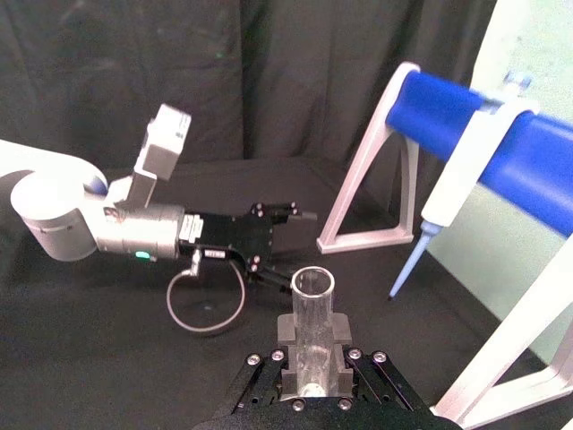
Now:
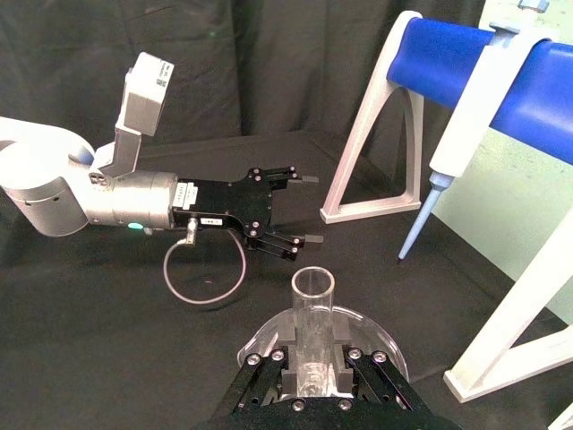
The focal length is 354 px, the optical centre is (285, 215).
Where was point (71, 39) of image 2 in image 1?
[86, 64]
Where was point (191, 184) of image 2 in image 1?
[197, 216]
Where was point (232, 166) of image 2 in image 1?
[233, 190]
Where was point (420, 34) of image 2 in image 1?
[417, 87]
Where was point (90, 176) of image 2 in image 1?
[105, 209]
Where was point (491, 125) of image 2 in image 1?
[478, 182]
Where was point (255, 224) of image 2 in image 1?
[256, 259]
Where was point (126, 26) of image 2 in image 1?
[140, 53]
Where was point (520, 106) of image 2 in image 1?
[505, 167]
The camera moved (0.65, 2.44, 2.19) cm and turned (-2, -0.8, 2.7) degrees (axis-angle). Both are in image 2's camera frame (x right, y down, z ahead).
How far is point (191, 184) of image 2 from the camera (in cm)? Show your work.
Match in image 1: (197, 216)
Lens distortion: small
Corrected for the turn = (197, 216) rotated by (2, 0.8, -2.7) degrees = (202, 208)
Parallax in y = 208 - 184 = 24 px
Pixels from centre = 208 - 215 = -7 px
Depth = (focal length · move down - pixels from centre · move ahead) / parallax = (354 · 2.44 - (-7) · 2.19) / 24 = (863.76 - (-15.33)) / 24 = 879.09 / 24 = 36.6 cm
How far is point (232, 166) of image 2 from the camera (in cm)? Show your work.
Match in image 1: (233, 190)
Lens distortion: small
Corrected for the turn = (233, 190) rotated by (2, 0.8, -2.7) degrees = (236, 180)
Parallax in y = 180 - 166 = 14 px
Pixels from centre = 180 - 215 = -35 px
Depth = (focal length · move down - pixels from centre · move ahead) / parallax = (354 · 2.44 - (-35) · 2.19) / 14 = (863.76 - (-76.65)) / 14 = 940.41 / 14 = 67.2 cm
